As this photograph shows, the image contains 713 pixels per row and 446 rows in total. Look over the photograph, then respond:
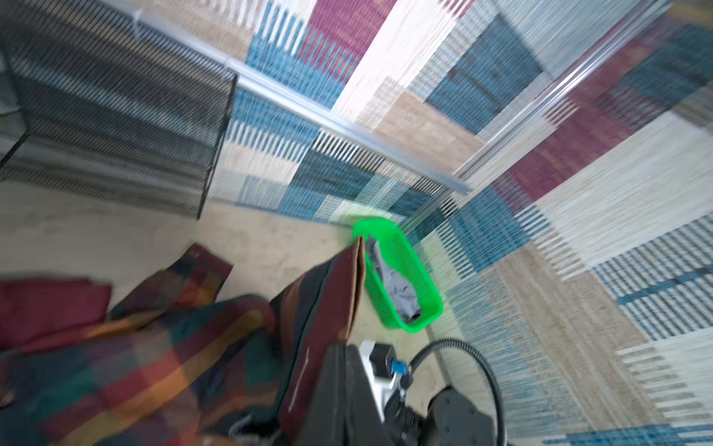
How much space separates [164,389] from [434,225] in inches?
36.15

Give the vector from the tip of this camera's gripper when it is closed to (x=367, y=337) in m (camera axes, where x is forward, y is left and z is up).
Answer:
(0.643, -0.075, -0.285)

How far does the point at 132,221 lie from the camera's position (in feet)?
1.91

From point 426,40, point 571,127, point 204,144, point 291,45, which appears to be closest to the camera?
point 291,45

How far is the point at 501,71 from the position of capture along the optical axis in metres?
0.64

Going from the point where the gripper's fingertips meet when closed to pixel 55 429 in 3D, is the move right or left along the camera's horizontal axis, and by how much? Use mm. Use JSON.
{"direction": "left", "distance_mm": 383}

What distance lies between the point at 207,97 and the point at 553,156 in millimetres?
883

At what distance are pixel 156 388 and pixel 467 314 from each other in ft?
2.76

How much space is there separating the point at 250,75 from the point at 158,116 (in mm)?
220

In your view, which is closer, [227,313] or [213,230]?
[227,313]

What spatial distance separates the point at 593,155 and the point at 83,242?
1.18 meters

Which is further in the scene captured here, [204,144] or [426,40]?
[204,144]

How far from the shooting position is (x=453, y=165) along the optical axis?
0.90 meters

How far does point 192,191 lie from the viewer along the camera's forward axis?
0.61m

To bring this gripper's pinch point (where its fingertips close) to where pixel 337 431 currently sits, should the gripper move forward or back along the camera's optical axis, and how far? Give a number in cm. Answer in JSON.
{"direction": "back", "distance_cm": 3.4}

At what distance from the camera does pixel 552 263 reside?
26.12 inches

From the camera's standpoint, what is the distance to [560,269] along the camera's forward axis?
647mm

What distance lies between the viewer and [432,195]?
39.34 inches

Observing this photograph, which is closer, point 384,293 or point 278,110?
point 278,110

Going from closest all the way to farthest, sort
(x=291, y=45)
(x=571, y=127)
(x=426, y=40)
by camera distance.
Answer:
(x=291, y=45)
(x=426, y=40)
(x=571, y=127)

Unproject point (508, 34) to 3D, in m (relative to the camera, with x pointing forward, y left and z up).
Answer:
(0.569, -0.382, 0.385)

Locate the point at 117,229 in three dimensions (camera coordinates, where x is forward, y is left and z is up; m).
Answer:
(0.555, 0.498, -0.030)

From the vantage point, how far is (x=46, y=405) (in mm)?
340

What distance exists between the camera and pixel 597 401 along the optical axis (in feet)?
1.84

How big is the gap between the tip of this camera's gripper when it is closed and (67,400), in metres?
0.50

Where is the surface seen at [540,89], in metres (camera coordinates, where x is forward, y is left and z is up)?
(0.716, -0.572, 0.338)

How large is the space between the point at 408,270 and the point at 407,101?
0.58 m
